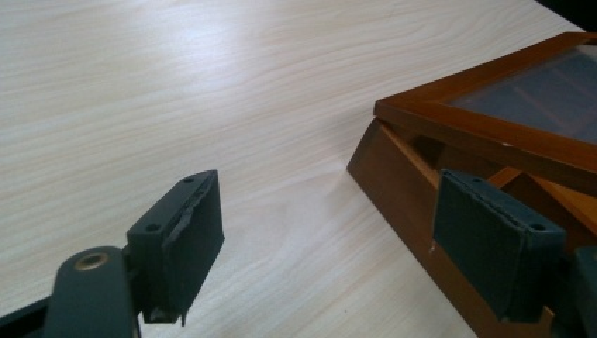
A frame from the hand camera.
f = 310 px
If I'm looking through this camera, how far away is the wooden box at (x=409, y=176)? Measure in mm. A rough figure will do.

about 171 millimeters

Distance from camera: which is greater, the spot at pixel (x=447, y=203) or the spot at pixel (x=110, y=120)?

the spot at pixel (x=110, y=120)

Estimate how far from the lens the spot at pixel (x=445, y=289) is. Measure in mm. A rough figure will do.

about 177 millimeters

From the viewpoint of this shot, is the spot at pixel (x=521, y=149) under 300 millimeters away?

yes

Tell me the distance from the viewpoint to the spot at pixel (x=324, y=213). Measure in mm. A rough figure will do.

about 196 millimeters

